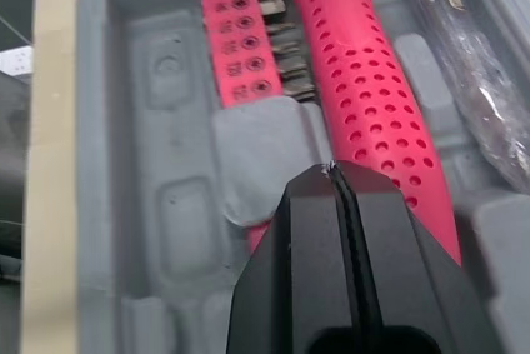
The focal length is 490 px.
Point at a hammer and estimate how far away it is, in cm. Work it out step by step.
Location: (370, 93)
Endpoints: (325, 124), (411, 90)
Size in pixels = √((411 - 325)² + (124 - 90)²) = 92 px
Actual size ≈ 2.3 cm
Depth = focal length × actual size / size in pixels = 490 × 2.3 / 92 = 12.2 cm
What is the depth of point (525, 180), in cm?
11.6
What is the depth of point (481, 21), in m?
0.140
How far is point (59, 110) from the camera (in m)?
0.147
